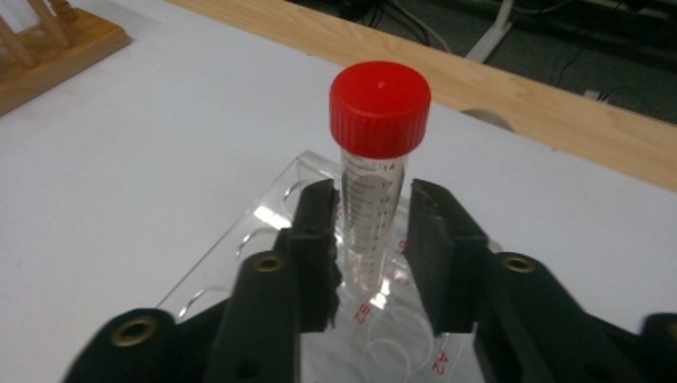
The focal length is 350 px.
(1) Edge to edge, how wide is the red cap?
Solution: About 1.6 cm
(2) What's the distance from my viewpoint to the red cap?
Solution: About 5.7 cm
